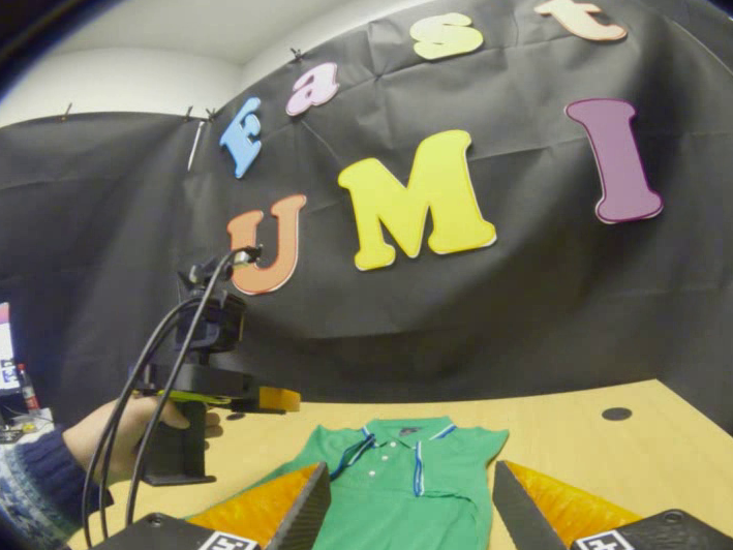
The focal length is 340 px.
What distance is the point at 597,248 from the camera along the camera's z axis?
1.748 feet

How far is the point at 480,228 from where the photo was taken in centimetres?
66.0

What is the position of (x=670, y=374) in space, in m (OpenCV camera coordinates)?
(0.626, 0.208, 0.440)

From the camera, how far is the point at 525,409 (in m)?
0.531

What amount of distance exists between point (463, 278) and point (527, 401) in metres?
0.326

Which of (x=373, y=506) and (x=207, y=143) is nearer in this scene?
(x=373, y=506)

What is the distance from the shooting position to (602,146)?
1.618ft

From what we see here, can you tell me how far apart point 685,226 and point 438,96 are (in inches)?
26.03

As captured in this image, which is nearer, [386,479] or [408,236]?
[386,479]

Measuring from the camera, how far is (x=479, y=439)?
1.469 ft

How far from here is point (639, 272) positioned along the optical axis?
488 millimetres

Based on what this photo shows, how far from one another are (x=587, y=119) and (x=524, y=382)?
0.669m

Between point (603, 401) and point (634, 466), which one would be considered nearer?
point (634, 466)

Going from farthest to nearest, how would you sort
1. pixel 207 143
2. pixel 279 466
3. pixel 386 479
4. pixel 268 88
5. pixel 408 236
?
pixel 207 143 > pixel 268 88 > pixel 408 236 > pixel 279 466 > pixel 386 479

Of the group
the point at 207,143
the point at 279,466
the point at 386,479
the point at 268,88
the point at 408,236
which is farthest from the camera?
the point at 207,143

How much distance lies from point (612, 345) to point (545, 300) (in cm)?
18.6

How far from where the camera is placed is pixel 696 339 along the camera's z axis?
396mm

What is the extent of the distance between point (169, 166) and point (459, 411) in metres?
1.580

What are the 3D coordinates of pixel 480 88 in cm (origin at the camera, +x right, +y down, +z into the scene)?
(25.0, -53.5, 66.1)

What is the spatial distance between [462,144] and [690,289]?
23.64 inches

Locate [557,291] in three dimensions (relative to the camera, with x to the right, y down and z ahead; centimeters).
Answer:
(38.1, 2.6, 58.6)

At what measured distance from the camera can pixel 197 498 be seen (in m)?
0.361

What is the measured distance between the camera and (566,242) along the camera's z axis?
56.6cm
